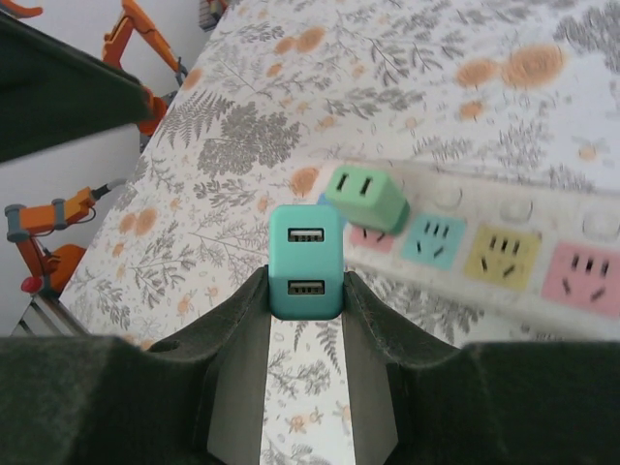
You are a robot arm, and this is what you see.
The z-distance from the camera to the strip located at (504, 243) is 0.22 m.
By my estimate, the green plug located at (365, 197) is 0.23 m from the camera.
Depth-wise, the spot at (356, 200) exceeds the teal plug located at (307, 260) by 0.10 m.
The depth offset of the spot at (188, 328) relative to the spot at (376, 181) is -0.14 m.
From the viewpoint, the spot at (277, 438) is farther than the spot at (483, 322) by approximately 0.04 m.
